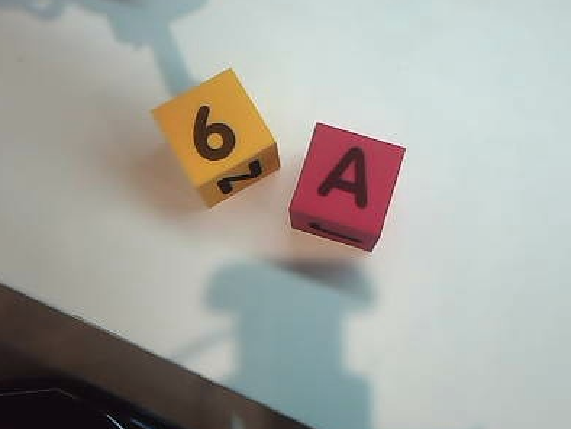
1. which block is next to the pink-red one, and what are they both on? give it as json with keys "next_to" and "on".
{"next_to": "yellow block", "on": "white surface"}
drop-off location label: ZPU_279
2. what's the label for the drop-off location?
the drop-off location label is ZPU_279.
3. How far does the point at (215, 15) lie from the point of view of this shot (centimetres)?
~42.6 cm
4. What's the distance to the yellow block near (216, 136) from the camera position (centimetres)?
~35.4 cm
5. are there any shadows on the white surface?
yes, there are shadows on the white surface.
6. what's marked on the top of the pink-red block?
a dark letter a
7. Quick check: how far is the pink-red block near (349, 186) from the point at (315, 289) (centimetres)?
~7.3 cm
